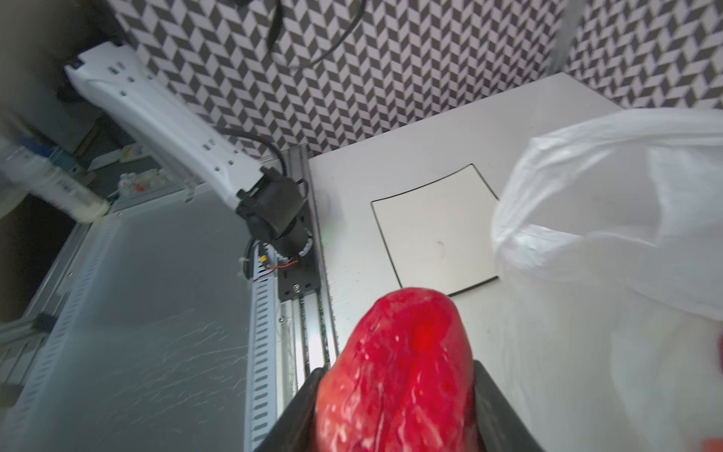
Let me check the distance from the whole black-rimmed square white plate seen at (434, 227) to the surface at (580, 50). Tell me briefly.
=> Straight line: 54.8 centimeters.
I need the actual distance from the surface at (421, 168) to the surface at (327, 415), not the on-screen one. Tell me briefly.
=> 51.8 centimeters
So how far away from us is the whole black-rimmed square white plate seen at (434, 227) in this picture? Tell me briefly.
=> 44.9 centimeters from the camera.
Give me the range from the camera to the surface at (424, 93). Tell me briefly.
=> Close to 67.1 centimeters.
